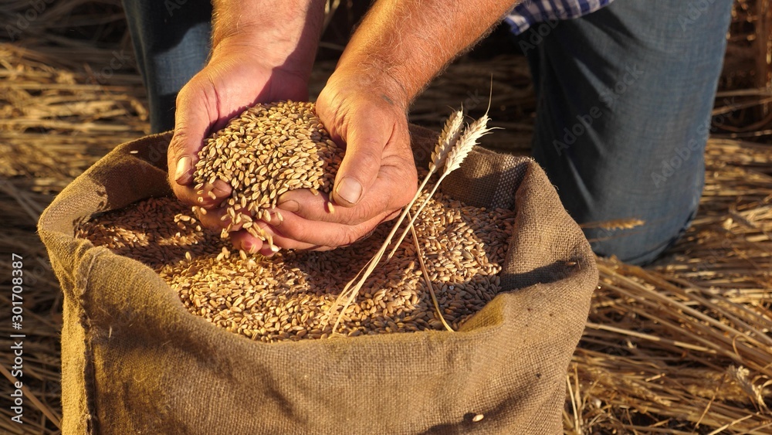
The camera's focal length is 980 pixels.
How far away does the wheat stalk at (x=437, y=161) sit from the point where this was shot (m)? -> 0.784 m
